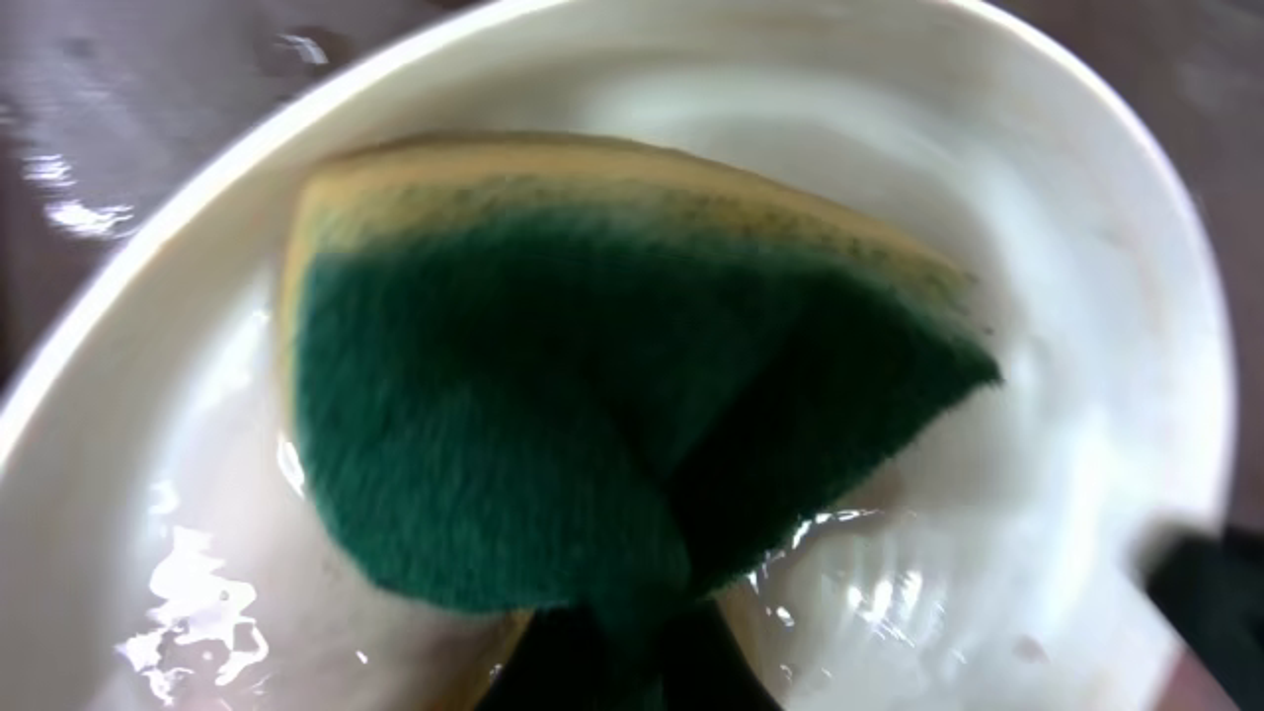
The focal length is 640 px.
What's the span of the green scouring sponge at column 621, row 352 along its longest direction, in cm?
9.2 cm
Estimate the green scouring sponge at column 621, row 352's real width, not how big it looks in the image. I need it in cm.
5.9 cm
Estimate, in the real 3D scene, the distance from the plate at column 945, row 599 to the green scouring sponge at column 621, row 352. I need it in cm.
8.9 cm
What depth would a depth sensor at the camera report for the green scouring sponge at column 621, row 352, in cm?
8.4 cm
